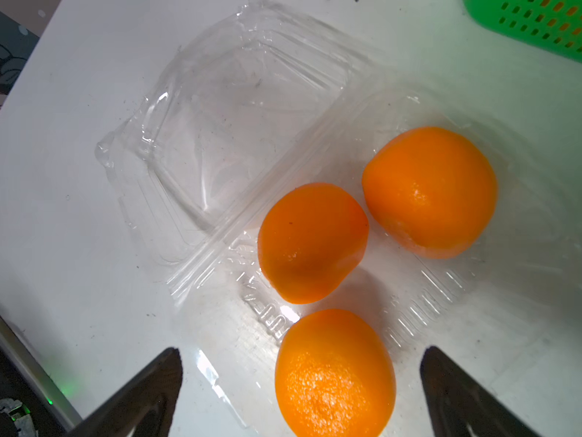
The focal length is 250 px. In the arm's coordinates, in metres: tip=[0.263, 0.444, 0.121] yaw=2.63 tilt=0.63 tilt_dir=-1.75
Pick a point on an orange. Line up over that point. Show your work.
Orange: pixel (336, 384)
Where the gripper would land: (326, 319)
Gap right in the image: about 0.007 m
Gap up in the image: about -0.028 m
Image right, in the arm's axes = (cos(yaw), sin(yaw)) = (cos(2.63), sin(2.63)) = (-0.872, 0.490)
Image up, in the arm's axes = (-sin(yaw), cos(yaw)) = (-0.490, -0.872)
Move = gap right * image right + gap up * image up = 0.007 * (-0.872, 0.490) + (-0.028) * (-0.490, -0.872) = (0.008, 0.028) m
Goal = tip + move = (0.263, 0.444) + (0.008, 0.028) = (0.271, 0.472) m
Length of the move = sqrt(0.008^2 + 0.028^2) = 0.029 m
Lined up before the move (within 0.02 m)? 0.029 >= 0.02, so no
